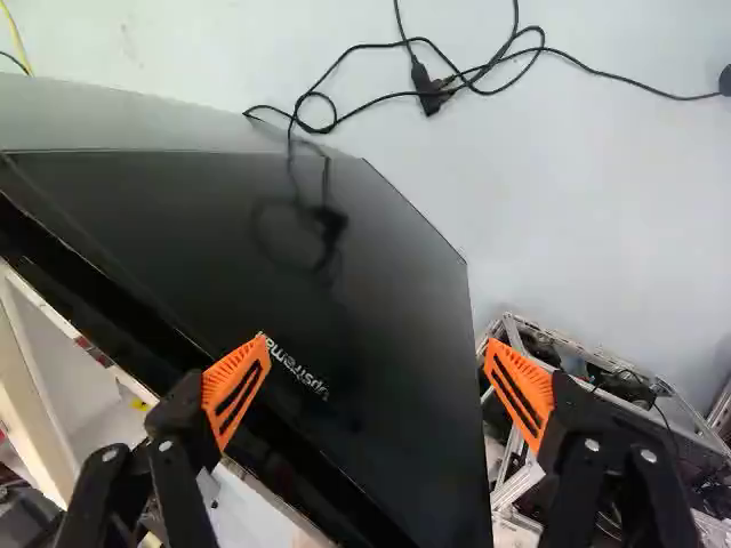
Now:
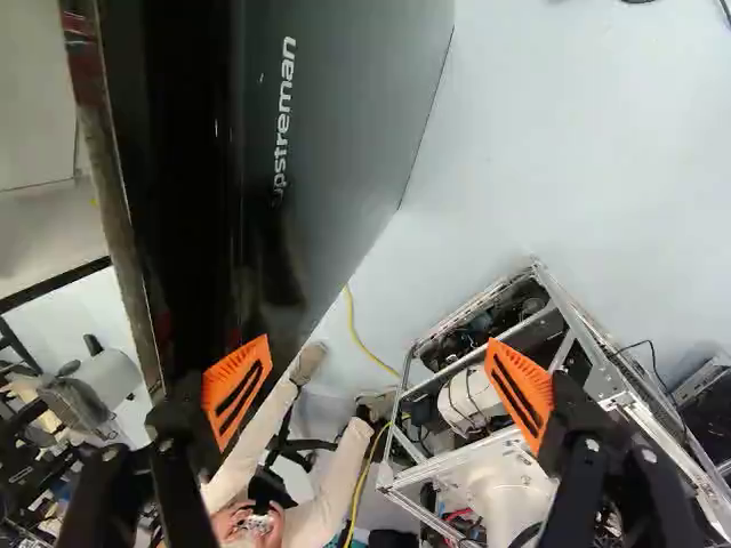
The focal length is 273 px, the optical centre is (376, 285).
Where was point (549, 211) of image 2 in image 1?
[504, 263]
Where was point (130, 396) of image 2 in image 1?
[213, 506]
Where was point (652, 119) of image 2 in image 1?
[556, 166]
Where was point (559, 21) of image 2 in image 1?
[442, 129]
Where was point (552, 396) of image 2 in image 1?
on the gripper
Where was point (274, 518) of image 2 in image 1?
out of view
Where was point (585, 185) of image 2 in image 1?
[524, 234]
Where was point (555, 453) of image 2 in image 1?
on the gripper
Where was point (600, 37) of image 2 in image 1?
[479, 127]
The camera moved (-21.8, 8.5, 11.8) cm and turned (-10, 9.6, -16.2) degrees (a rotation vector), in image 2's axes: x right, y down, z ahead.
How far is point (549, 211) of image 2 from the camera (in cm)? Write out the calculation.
Same point in image 1: (504, 263)
Lens distortion: small
Without the rotation = (504, 263) rotated by (10, -9.6, 16.2) degrees = (461, 247)
Parallax in x = 461 - 549 = -88 px
Pixels from centre = 461 - 376 = 85 px
Depth = (focal length * move right - pixels from centre * move ahead) / parallax = (273 * (-21.8) - 85 * 11.8) / (-88) = (-5951.4 - 1003) / (-88) = -6954.4 / (-88) = 79.0 cm
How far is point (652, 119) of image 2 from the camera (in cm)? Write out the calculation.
Same point in image 1: (556, 166)
Lens distortion: too large to triangulate
Depth ~ 63.7 cm
